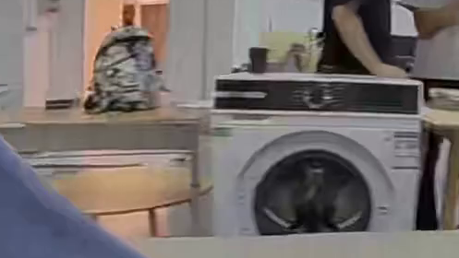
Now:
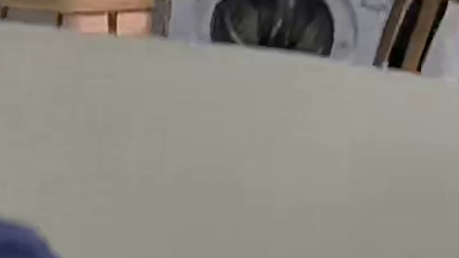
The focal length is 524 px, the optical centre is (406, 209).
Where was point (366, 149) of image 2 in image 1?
out of view
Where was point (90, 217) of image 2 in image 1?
out of view
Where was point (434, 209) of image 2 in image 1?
out of view
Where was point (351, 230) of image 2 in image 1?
out of view
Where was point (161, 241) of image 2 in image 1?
out of view
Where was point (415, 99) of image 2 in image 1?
out of view
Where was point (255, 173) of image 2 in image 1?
out of view
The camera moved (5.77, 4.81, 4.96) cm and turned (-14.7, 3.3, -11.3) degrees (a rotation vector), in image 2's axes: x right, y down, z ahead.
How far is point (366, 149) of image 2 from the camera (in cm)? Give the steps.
In image 1: out of view, so can't triangulate
Depth by eye ≈ 62.8 cm
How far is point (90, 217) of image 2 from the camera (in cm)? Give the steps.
In image 1: out of view, so can't triangulate
Depth by eye ≈ 38.6 cm
